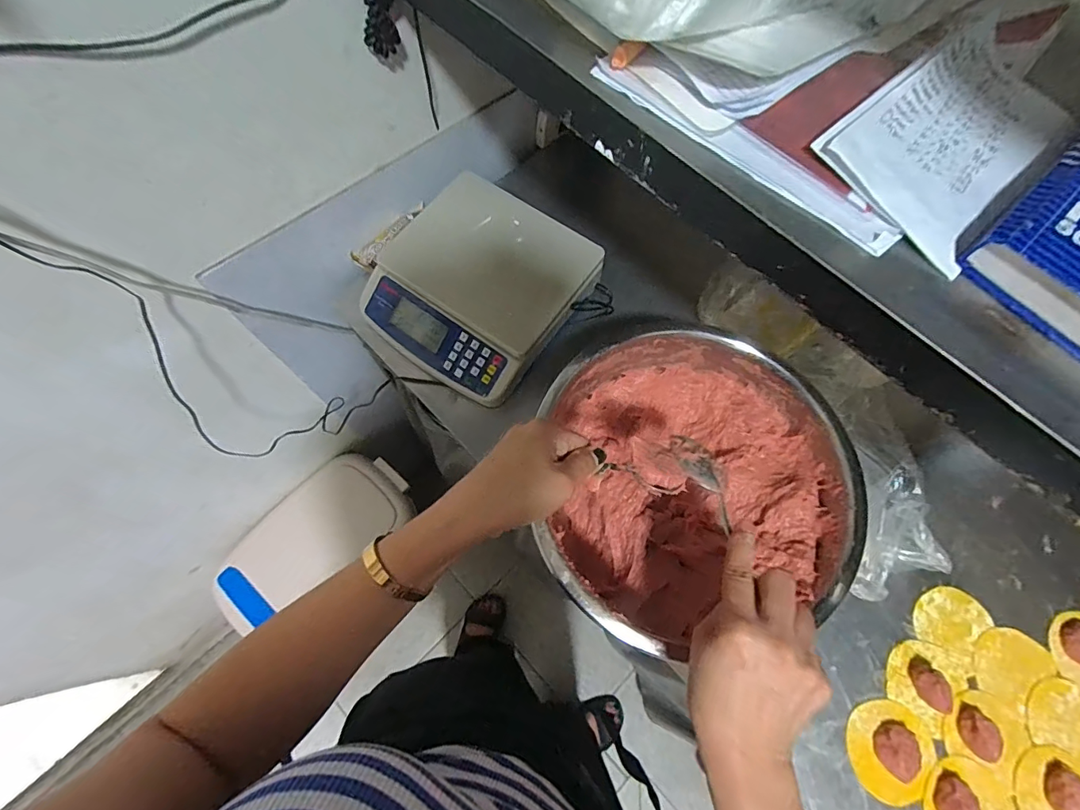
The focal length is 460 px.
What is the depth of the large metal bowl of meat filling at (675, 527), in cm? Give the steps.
Edges: (677, 327), (677, 670)
True size ~ 33.8 cm
Apparent size = 670 - 327 = 343 px
Distance = focal length * true size / apparent size = 460 * 33.8 / 343 = 45.3 cm
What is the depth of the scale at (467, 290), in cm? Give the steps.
Edges: (538, 209), (412, 364)
True size ~ 23.7 cm
Apparent size = sqrt((538 - 412)**2 + (364 - 209)**2) = 200 px
Distance = focal length * true size / apparent size = 460 * 23.7 / 200 = 54.5 cm
